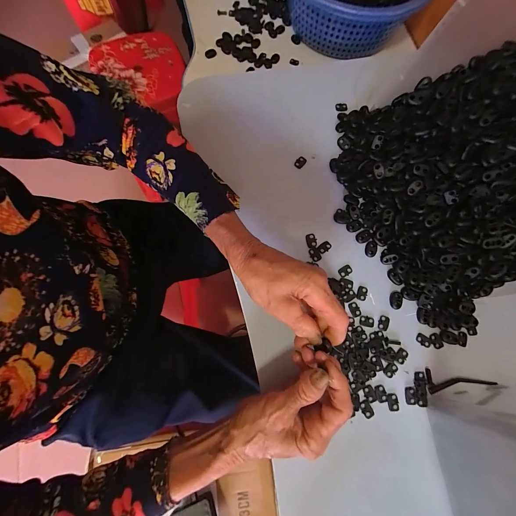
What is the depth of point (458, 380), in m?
0.30
